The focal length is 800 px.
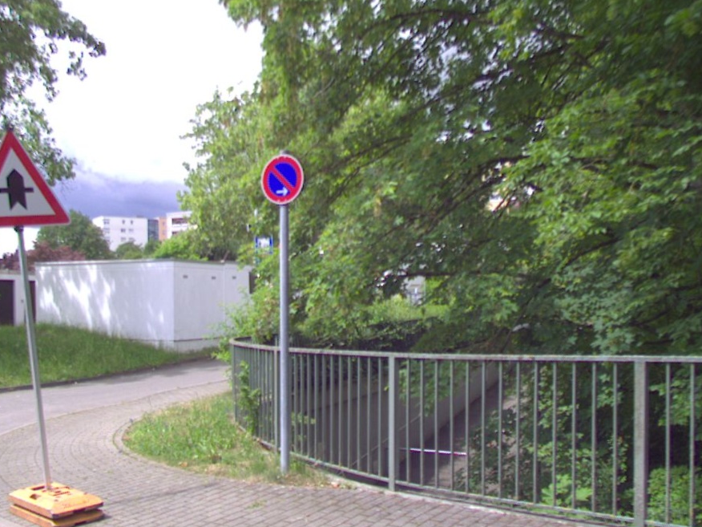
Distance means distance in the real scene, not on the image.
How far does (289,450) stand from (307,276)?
339 centimetres

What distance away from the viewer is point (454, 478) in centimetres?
1840

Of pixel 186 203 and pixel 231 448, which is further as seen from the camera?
pixel 186 203

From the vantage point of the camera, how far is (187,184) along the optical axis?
4092cm

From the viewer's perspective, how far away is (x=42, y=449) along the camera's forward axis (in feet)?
29.2

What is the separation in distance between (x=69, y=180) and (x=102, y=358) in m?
5.08

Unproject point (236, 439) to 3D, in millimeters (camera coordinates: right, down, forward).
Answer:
(-1247, 1880, 8580)

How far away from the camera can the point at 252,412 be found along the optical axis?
29.7 feet

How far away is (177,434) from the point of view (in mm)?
8537

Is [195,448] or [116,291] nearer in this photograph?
[195,448]

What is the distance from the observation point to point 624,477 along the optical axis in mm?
8658

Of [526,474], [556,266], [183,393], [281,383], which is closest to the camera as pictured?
[281,383]

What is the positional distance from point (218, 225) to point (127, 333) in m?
11.2

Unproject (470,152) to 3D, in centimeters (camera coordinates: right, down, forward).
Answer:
(131, -119, 921)

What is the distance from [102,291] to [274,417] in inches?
750

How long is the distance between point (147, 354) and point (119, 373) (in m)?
2.19

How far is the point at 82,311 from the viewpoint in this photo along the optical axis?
2629 centimetres

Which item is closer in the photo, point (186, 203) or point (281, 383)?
point (281, 383)

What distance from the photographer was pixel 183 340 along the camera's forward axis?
2525 centimetres

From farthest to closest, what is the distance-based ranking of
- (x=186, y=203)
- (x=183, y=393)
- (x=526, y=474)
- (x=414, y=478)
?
(x=186, y=203)
(x=414, y=478)
(x=183, y=393)
(x=526, y=474)

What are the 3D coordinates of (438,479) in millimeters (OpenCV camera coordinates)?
(2007, 4793, 18149)

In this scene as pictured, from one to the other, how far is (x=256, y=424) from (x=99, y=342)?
1637 cm

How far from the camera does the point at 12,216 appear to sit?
6.00m
